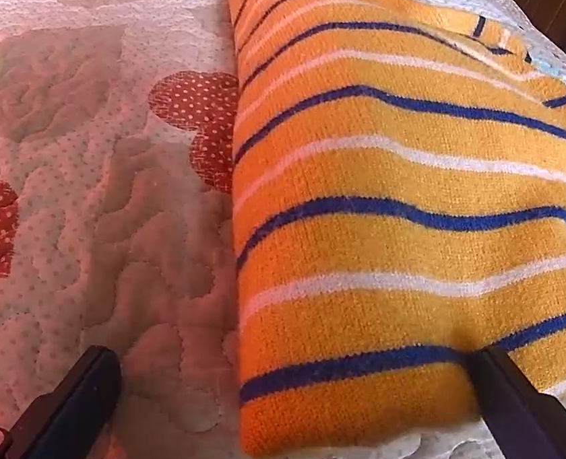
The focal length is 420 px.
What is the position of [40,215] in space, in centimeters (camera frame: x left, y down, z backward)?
(9.1, -0.5, -13.7)

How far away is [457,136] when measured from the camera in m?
0.14

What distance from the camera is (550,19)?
6.407 ft

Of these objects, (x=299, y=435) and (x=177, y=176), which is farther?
(x=177, y=176)

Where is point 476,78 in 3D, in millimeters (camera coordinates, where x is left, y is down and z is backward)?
(-80, -63, -151)

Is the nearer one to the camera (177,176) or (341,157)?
(341,157)

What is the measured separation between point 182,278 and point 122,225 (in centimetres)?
3.2

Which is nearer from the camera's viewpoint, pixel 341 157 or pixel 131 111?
pixel 341 157

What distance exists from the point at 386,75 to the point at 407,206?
0.175ft

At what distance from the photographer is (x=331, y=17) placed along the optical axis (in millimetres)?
155

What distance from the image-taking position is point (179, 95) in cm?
19.9

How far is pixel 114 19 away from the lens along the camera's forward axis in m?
0.25

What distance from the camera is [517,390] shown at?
0.08 meters

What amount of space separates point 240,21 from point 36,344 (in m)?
0.20

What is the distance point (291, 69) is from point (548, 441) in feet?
0.46

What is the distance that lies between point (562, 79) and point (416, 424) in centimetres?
48.3

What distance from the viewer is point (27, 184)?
145mm

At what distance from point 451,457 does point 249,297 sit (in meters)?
0.08

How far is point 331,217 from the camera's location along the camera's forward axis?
106mm

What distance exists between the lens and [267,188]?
11.8 cm

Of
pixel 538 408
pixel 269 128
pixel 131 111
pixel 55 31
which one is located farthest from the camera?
pixel 55 31

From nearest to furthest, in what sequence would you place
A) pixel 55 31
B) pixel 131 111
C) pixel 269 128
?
pixel 269 128, pixel 131 111, pixel 55 31

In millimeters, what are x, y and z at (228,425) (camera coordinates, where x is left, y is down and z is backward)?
(15, 55, -106)
